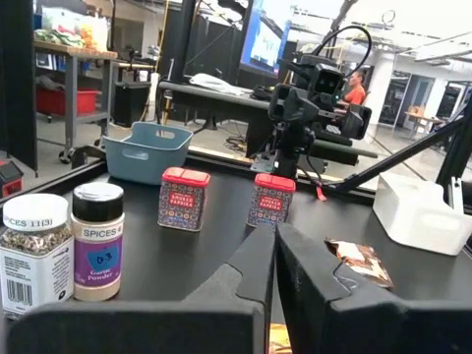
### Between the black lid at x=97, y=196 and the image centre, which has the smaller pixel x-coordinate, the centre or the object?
the object

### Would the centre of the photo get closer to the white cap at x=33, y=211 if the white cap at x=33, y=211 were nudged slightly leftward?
no

